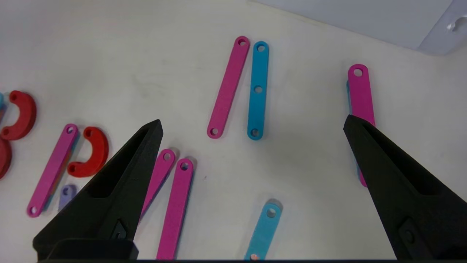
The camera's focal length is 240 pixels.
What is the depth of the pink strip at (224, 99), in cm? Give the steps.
Actual size: about 12.8 cm
Endpoints: (212, 138), (244, 36)
Size in the image = sqrt((244 - 212)^2 + (138 - 36)^2) = 107 px
Depth = focal length * actual size / size in the image = 240 * 12.8 / 107 = 28.7 cm
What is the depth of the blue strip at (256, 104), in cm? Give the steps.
Actual size: about 11.8 cm
Endpoints: (254, 140), (262, 41)
Size in the image = sqrt((262 - 254)^2 + (140 - 41)^2) = 99 px
Depth = focal length * actual size / size in the image = 240 * 11.8 / 99 = 28.6 cm
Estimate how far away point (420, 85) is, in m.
0.253
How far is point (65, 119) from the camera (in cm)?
32.4
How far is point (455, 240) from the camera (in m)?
0.066
